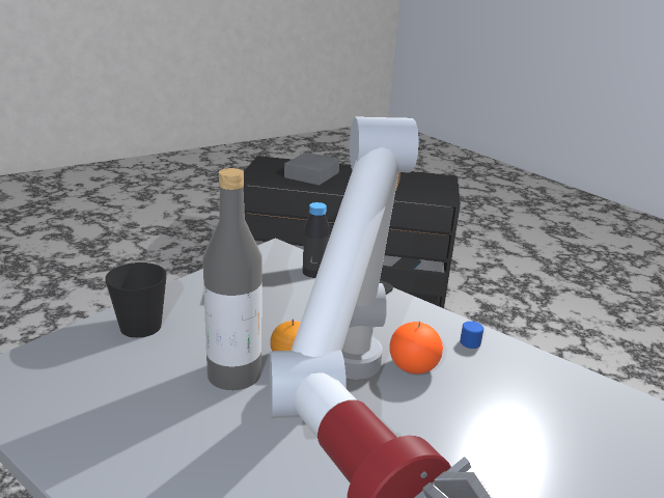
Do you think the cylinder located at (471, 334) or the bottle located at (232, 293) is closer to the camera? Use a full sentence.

Measured from the camera, the closer of the cylinder located at (471, 334) and the bottle located at (232, 293) is the bottle.

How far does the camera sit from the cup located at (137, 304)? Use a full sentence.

The depth at the cup located at (137, 304) is 0.915 m.

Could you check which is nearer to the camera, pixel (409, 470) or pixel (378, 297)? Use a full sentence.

The nearer to the camera, of pixel (409, 470) and pixel (378, 297), is pixel (409, 470).

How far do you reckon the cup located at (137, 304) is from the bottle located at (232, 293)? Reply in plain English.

Straight-line distance, the cup located at (137, 304) to the bottle located at (232, 293): 0.209 m.

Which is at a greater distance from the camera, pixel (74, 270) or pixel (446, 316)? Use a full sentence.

From the camera's viewpoint, the farther of pixel (74, 270) and pixel (446, 316) is pixel (74, 270).

